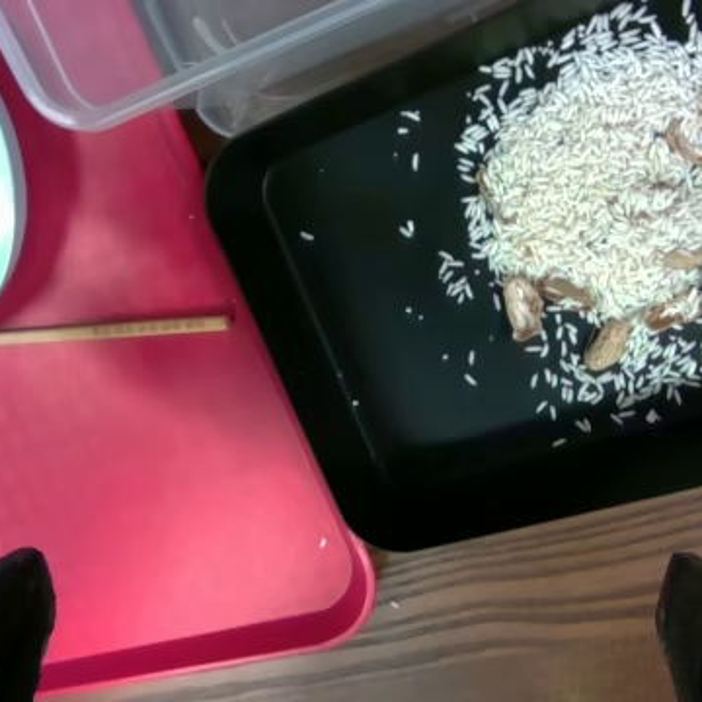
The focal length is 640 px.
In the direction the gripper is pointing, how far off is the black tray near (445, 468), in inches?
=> 7.0 inches
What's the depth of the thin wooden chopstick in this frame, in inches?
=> 12.0 inches
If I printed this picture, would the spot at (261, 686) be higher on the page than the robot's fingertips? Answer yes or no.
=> no
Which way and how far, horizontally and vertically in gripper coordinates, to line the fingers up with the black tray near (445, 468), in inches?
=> 1.6 inches right, then 4.1 inches down
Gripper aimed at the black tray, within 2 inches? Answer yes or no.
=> no
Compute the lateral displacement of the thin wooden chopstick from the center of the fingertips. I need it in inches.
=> 3.2 inches left
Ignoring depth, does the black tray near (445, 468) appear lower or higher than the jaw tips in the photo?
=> higher
